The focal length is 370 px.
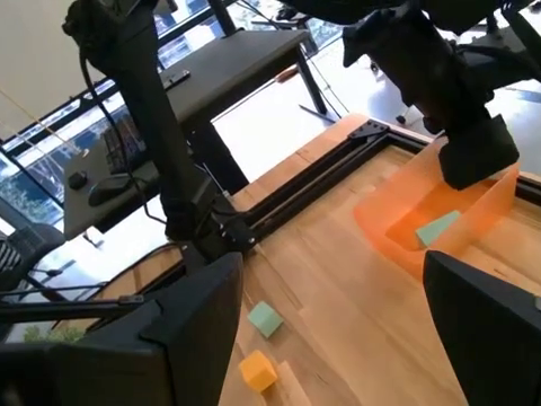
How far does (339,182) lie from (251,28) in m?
0.82

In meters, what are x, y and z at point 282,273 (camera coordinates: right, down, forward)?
(0.020, 0.107, 0.559)

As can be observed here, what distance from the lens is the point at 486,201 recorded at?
415 mm

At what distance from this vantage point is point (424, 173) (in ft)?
1.72

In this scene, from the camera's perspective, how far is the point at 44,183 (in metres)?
3.08

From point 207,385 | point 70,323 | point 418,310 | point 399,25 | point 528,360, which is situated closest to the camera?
point 528,360

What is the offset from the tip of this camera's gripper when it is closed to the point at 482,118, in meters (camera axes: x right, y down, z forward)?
(0.184, -0.099, 0.226)

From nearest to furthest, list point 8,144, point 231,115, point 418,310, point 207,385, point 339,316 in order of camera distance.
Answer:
point 207,385, point 418,310, point 339,316, point 8,144, point 231,115

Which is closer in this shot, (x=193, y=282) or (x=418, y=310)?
(x=193, y=282)

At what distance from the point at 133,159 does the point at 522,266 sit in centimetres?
84.9

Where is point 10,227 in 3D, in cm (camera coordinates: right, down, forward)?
(-216.0, 20.3, 323.3)

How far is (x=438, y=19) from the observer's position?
272 mm

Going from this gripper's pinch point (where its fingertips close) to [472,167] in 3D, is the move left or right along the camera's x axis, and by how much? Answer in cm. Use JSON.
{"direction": "right", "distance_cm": 15.7}

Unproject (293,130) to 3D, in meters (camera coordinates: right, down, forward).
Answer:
(0.187, -0.564, 2.844)

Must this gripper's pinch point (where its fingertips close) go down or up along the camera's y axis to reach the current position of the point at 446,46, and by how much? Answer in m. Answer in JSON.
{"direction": "up", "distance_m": 0.155}

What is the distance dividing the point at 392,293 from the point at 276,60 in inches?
28.02

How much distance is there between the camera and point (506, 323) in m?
0.07

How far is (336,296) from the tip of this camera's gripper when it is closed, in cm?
39.4

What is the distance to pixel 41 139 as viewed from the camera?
2.93m

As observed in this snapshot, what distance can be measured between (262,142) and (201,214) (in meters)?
2.44

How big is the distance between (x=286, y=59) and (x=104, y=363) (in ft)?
3.28

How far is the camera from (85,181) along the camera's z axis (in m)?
1.08

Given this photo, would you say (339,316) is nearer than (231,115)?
Yes

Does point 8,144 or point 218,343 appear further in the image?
point 8,144

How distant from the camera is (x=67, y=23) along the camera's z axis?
364 mm

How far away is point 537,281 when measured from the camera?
1.208 ft

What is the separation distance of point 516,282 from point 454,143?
17.9 centimetres
